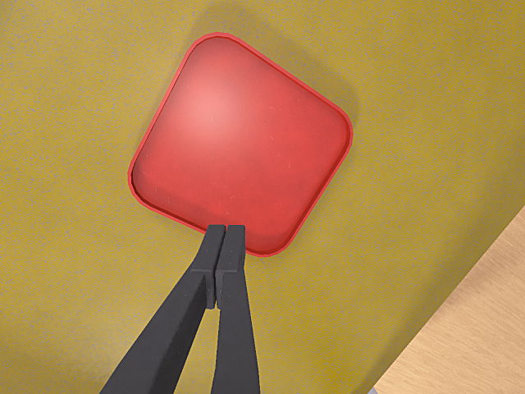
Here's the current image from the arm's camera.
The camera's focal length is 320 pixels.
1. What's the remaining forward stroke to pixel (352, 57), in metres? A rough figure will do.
0.21
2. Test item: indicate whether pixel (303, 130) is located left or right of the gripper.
right
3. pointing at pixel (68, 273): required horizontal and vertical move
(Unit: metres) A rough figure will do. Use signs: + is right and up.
[-0.18, -0.11]
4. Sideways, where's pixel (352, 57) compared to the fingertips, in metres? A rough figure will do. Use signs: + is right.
0.10
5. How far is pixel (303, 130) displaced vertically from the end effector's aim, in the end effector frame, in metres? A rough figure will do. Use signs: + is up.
0.02
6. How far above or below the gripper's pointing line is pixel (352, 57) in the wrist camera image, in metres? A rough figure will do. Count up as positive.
0.09
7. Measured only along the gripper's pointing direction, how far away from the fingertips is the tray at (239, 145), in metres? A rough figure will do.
0.18
